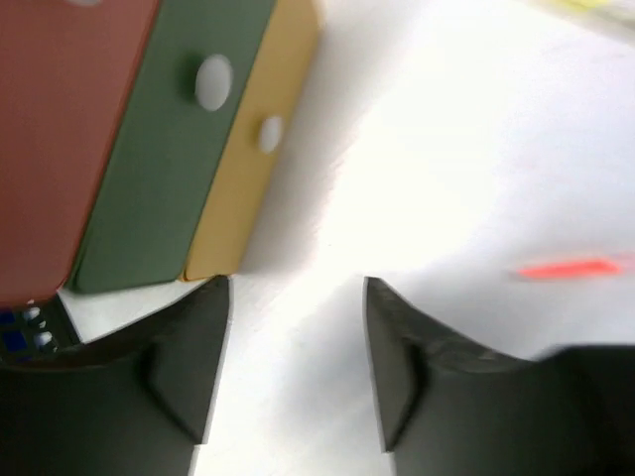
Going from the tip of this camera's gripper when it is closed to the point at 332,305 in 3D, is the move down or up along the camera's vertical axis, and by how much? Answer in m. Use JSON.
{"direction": "down", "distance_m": 0.026}

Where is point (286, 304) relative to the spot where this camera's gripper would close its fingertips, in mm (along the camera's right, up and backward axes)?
(-11, -27, -120)

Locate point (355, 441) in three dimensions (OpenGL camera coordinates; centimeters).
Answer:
(3.0, -13.2, -25.5)

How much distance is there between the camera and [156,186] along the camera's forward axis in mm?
158

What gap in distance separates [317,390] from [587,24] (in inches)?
11.20

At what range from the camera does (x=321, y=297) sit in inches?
10.37

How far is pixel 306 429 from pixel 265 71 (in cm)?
22.6

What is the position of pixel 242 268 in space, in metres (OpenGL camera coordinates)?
(-0.048, -0.019, -0.277)

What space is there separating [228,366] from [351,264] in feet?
0.375

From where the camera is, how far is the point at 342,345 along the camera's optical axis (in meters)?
0.259

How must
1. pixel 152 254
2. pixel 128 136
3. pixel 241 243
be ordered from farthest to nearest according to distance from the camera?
1. pixel 241 243
2. pixel 152 254
3. pixel 128 136

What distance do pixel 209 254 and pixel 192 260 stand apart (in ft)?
0.056

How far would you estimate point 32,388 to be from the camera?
0.046 metres

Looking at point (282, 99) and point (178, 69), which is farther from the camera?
point (282, 99)

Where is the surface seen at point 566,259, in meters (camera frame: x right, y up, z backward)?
(0.153, -0.011, -0.230)

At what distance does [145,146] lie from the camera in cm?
14.3

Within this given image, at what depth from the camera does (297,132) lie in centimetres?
27.1

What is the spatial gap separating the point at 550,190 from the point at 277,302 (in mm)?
187

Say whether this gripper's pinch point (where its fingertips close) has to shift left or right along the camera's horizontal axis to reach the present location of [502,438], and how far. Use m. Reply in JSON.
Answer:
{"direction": "right", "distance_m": 0.030}

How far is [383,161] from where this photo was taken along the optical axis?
258mm

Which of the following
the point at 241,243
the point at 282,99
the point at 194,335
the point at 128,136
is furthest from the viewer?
the point at 241,243

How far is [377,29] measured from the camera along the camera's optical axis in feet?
0.858

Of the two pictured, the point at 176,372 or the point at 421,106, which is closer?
the point at 176,372

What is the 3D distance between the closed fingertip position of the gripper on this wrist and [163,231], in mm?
69

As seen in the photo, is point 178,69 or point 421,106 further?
point 421,106

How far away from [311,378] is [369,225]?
110mm

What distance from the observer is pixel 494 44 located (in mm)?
244
